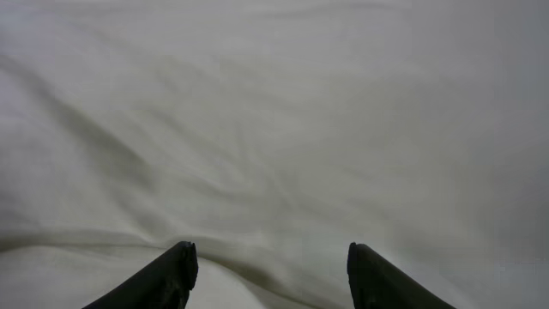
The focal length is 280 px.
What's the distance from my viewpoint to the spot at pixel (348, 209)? ~140 mm
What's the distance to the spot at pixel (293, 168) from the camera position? ~145 mm
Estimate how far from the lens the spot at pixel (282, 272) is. ~140 mm
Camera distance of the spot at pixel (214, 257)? ~143 mm
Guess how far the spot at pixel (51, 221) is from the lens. ~153 mm
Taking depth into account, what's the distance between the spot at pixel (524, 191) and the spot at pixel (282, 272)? ~125 mm
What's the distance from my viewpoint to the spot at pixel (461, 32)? ~145 mm
